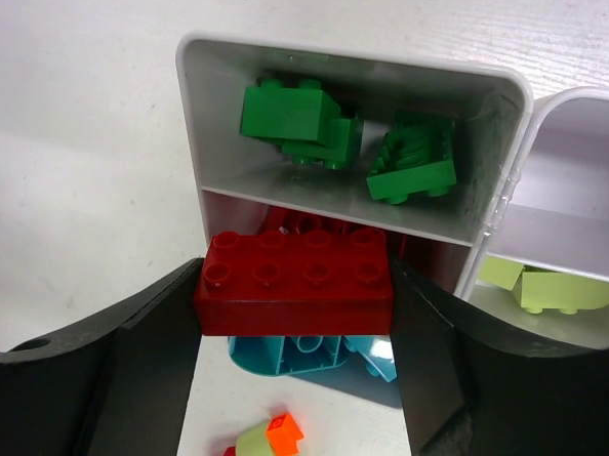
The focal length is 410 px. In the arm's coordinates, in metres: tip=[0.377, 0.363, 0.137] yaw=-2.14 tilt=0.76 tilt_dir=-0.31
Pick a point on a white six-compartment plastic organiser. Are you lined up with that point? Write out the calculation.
White six-compartment plastic organiser: pixel (578, 183)
Where the gripper would land if it went straight down: (296, 265)
Error right in the image ≈ 0.127 m
Error up in the image ≈ 0.023 m
Image right, in the arm's axes = (cos(yaw), sin(yaw)) = (cos(-2.14), sin(-2.14)) = (-0.539, -0.842)
Image up, in the arm's axes = (-sin(yaw), cos(yaw)) = (0.842, -0.539)
Move = error right · image right + error up · image up = 0.127 · (-0.539, -0.842) + 0.023 · (0.842, -0.539) = (-0.049, -0.119) m
Target = tip + move = (0.377, 0.363) + (-0.049, -0.119) = (0.328, 0.244) m
Distance to move = √((-0.049)² + (-0.119)²) = 0.129 m
Lined up (within 0.02 m)? 0.129 ≥ 0.02, so no
